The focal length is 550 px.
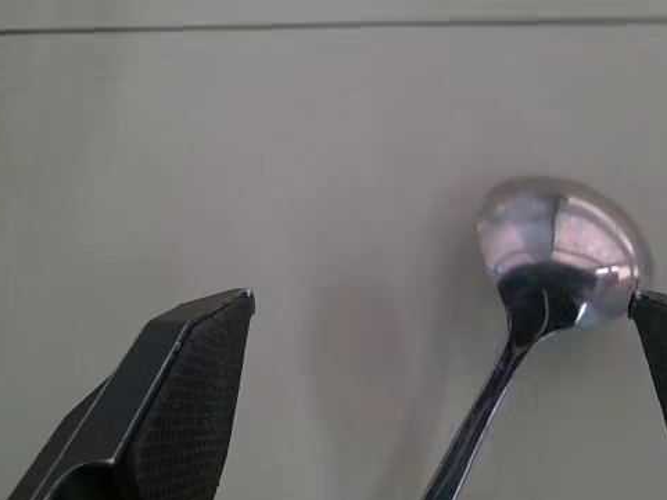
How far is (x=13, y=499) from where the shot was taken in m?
0.054

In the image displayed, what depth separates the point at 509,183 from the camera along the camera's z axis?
143 mm

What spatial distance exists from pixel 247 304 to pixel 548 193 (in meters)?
0.084

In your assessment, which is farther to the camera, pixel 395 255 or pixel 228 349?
pixel 395 255

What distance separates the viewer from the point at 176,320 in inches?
3.06

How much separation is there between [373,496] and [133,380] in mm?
70

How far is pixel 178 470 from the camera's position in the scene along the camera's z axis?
6.7cm

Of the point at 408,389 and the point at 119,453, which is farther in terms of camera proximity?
the point at 408,389

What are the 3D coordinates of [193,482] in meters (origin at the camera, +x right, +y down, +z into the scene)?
(-0.018, 0.031, 0.071)

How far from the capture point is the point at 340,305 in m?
0.135

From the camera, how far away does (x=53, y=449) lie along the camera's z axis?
2.32 inches

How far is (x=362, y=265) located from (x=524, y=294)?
4.0cm

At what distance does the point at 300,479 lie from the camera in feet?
0.386

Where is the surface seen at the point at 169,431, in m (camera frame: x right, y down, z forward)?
(-0.020, 0.022, 0.066)

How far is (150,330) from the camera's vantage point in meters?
0.075

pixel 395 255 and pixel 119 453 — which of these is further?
pixel 395 255

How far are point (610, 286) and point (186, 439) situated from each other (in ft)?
0.331

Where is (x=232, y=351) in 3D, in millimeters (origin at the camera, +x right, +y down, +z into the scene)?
(-16, 16, 88)

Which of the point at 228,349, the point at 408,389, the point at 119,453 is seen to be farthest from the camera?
the point at 408,389

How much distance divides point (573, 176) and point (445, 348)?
2.34 inches

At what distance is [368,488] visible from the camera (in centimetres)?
11.6

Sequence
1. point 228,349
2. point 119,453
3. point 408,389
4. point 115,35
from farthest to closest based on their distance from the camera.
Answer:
point 115,35
point 408,389
point 228,349
point 119,453

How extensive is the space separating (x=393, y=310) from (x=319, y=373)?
2.4 cm
